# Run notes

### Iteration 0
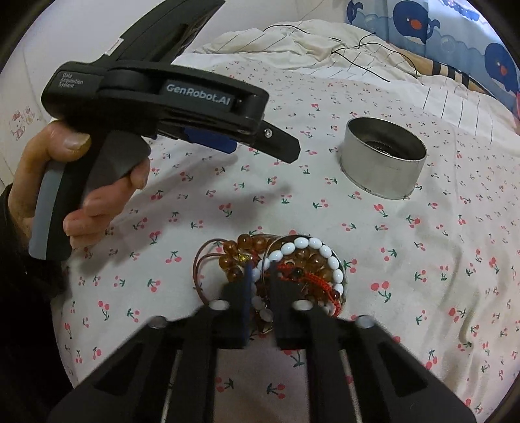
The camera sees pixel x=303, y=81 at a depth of 44.5 cm.

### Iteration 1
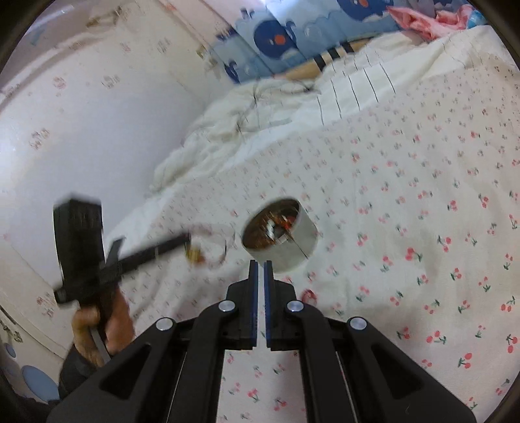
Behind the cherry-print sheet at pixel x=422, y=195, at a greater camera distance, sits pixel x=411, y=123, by 6.7 cm.
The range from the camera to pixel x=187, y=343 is 6.3 cm.
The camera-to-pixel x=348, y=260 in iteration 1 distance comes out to 19.8 cm.

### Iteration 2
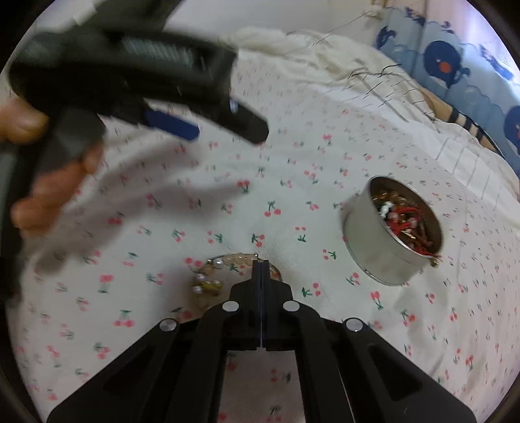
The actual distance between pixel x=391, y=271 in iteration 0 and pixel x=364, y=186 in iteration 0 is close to 9.6 cm.
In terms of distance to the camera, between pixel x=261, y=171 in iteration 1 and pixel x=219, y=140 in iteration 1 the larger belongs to pixel x=219, y=140 in iteration 1.
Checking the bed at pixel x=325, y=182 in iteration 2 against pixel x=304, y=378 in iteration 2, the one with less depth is pixel x=304, y=378 in iteration 2.
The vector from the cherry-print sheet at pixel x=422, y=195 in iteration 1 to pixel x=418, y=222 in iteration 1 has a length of 3.9 cm.
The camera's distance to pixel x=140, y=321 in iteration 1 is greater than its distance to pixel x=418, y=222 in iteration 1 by 22.4 cm.
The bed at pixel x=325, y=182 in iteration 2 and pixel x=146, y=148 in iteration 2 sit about 24.4 cm from each other.
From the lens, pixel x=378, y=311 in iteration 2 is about 12.9 cm away.
